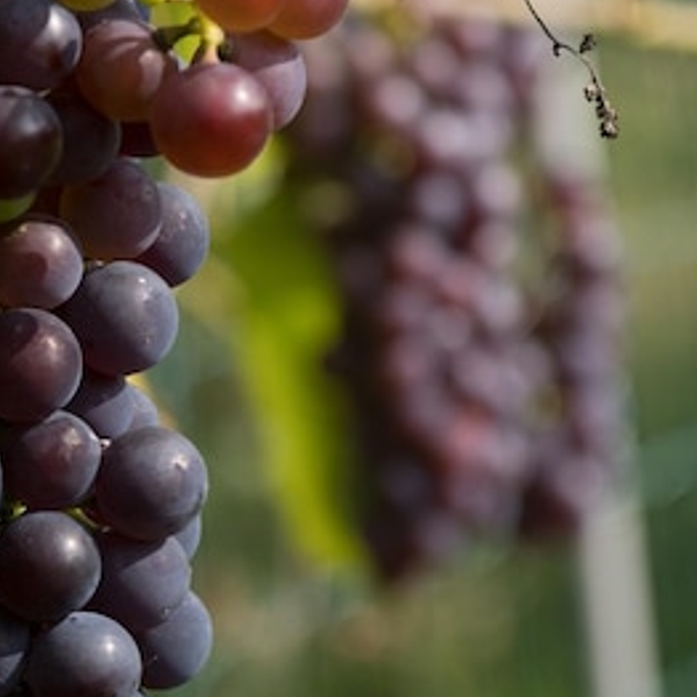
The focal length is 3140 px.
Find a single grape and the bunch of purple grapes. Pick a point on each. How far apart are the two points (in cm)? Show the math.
Single grape: pixel (123, 317), depth ≈ 43.5 cm
Bunch of purple grapes: pixel (57, 296), depth ≈ 42.9 cm
Difference across the image ≈ 1.0 cm
Depth difference = 43.5 − 42.9 = 0.6 cm
Distance = √(difference across the image² + depth difference²) = √(1.0² + 0.6²) = 1.2 cm
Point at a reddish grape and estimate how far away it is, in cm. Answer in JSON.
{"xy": [211, 121], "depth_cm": 42.5}
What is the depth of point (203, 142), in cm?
42.6
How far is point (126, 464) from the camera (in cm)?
43.4
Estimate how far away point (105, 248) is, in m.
0.442
